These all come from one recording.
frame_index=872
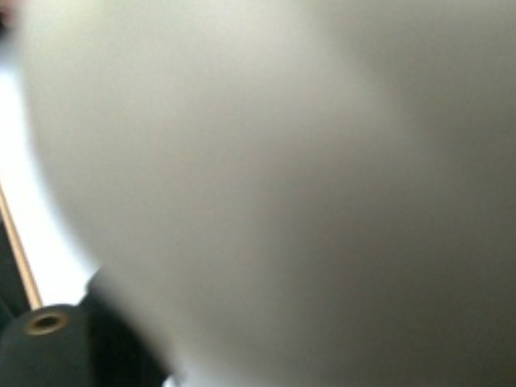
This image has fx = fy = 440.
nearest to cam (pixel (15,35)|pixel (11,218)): Pixel (11,218)
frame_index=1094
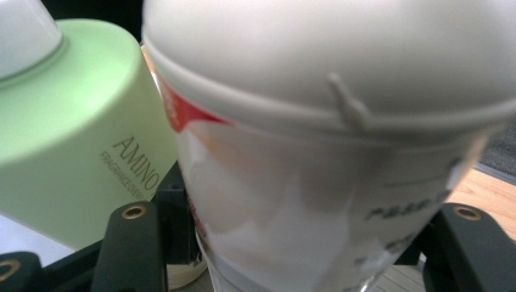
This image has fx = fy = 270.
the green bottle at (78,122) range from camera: 8.3 cm
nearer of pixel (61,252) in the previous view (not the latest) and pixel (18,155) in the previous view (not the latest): Pixel (61,252) in the previous view (not the latest)
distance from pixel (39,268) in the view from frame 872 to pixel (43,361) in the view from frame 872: 16.6 cm
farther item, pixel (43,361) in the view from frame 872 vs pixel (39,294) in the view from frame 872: Pixel (39,294) in the view from frame 872
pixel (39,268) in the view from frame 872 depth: 20.9 cm
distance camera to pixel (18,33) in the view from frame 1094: 7.7 cm
